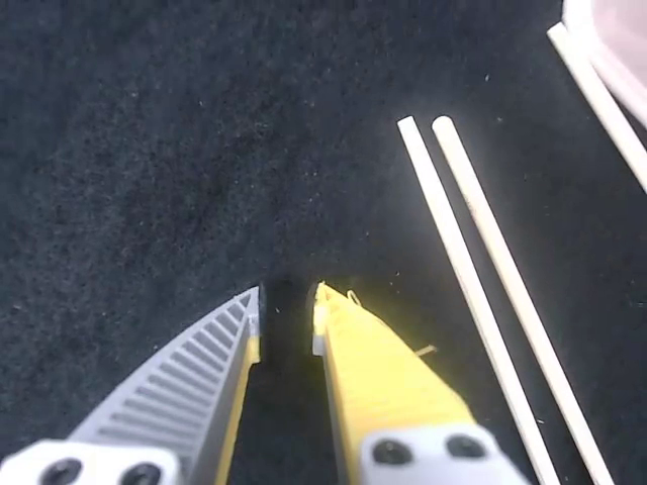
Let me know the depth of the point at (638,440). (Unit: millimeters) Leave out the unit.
155
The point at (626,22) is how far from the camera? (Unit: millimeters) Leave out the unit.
130
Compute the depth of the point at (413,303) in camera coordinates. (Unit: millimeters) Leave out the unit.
141
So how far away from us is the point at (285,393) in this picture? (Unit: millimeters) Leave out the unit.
137
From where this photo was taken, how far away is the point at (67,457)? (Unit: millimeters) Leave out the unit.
66
